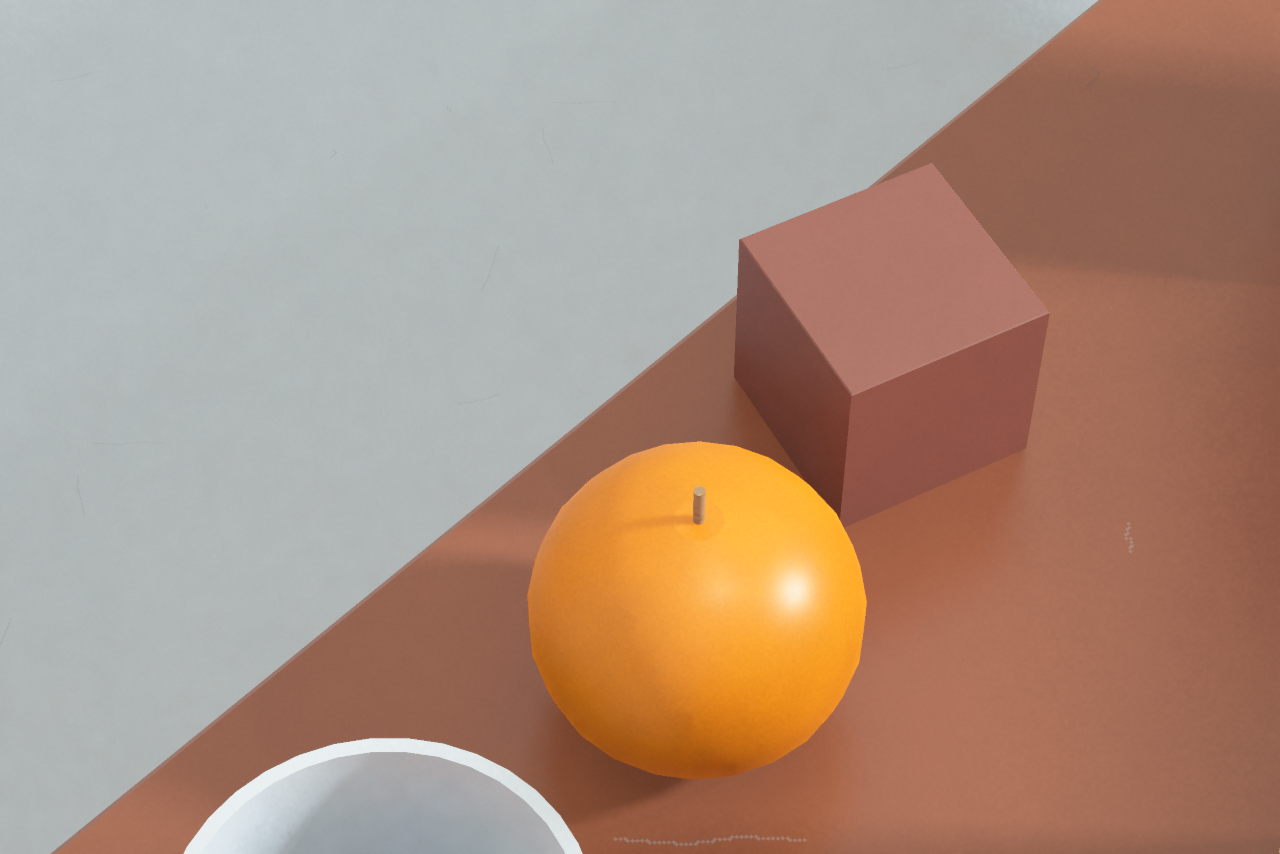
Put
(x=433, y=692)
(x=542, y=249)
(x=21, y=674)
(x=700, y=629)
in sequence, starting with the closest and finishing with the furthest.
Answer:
(x=700, y=629) < (x=433, y=692) < (x=21, y=674) < (x=542, y=249)

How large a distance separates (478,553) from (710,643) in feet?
0.33

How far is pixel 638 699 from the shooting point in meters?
0.59

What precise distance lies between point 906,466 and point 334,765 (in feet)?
0.59

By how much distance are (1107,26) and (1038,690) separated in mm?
214

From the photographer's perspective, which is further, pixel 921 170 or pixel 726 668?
pixel 921 170

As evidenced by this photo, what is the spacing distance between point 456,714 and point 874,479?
111 millimetres

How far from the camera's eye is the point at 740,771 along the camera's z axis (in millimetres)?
611

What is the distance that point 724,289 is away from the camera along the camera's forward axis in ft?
5.45

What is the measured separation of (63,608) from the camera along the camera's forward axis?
152.8 centimetres

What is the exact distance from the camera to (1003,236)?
2.399 ft

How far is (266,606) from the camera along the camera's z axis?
1529 mm

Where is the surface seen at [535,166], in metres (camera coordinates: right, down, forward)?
(-0.062, -0.156, 1.720)

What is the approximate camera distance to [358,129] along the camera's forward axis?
5.703 ft

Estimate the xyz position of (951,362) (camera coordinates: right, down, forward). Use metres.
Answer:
(0.070, -0.014, 0.645)

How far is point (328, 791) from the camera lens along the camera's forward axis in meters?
0.55

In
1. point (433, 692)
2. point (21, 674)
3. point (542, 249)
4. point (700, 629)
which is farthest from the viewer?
point (542, 249)

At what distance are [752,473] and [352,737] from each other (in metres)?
0.11

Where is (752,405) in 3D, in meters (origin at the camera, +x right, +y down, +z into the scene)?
(0.027, -0.005, 0.698)

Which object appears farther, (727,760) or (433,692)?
(433,692)

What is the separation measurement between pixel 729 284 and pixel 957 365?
1019 mm

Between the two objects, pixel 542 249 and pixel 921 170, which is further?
pixel 542 249

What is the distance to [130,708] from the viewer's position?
58.67 inches
